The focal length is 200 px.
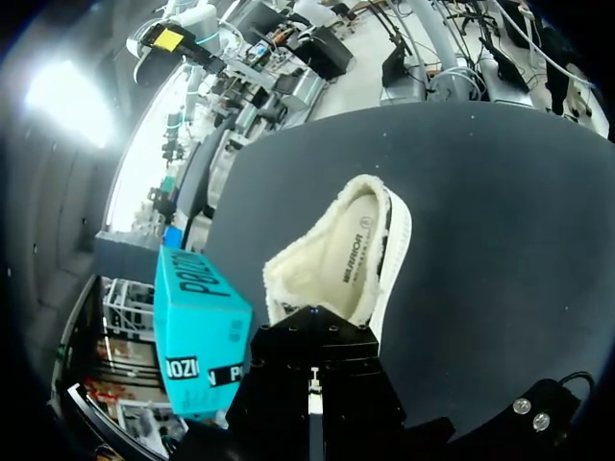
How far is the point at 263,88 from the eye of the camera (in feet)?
6.153

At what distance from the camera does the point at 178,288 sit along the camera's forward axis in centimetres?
28.5

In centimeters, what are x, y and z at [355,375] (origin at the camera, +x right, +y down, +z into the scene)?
(1.6, 5.2, 6.2)

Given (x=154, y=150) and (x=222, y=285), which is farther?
(x=154, y=150)

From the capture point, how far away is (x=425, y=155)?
195 millimetres

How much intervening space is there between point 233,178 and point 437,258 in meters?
0.588

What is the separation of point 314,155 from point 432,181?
8.24 inches

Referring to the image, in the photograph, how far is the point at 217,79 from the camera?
8.237 ft

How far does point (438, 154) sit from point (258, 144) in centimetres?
48.9

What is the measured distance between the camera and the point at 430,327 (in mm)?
152

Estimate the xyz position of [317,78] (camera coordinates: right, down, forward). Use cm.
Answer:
(4.3, -161.9, 162.3)

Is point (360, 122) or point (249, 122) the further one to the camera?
point (249, 122)

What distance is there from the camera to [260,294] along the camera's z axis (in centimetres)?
33.8

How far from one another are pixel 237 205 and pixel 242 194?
0.031 metres

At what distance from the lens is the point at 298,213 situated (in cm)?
32.1

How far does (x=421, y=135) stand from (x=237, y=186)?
482 mm

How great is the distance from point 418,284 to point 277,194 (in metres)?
0.294

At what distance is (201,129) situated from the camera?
3534mm

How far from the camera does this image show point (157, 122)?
3.208 metres

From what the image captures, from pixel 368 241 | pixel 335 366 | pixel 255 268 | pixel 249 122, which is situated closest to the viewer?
pixel 335 366

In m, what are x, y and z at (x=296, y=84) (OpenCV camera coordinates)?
(-0.162, -1.448, 1.549)

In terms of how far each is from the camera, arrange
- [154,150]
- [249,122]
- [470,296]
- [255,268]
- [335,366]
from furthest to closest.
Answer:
[154,150] > [249,122] > [255,268] > [470,296] > [335,366]

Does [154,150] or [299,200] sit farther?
[154,150]
